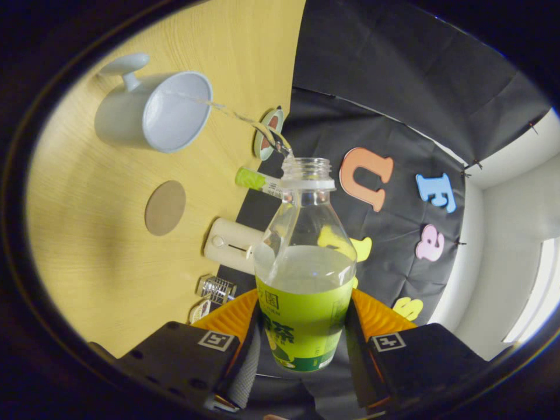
The straight-line distance between the round coaster at pixel <165, 207> and the bottle at pixel <304, 274> is 35 centimetres.
Between the cream box at pixel <231, 244> and the round coaster at pixel <165, 207>, the object deeper in the scene is the cream box.
The bottle at pixel <304, 274> appears at a camera distance of 9 centimetres.
Seen from the camera, the spot at <401, 339> lies at a depth of 5 centimetres.
In camera coordinates, the spot at <441, 264> has a depth of 81 centimetres.
From the lens, the spot at <444, 263> is about 82 centimetres away.
The spot at <314, 313> is at a depth of 9 centimetres.
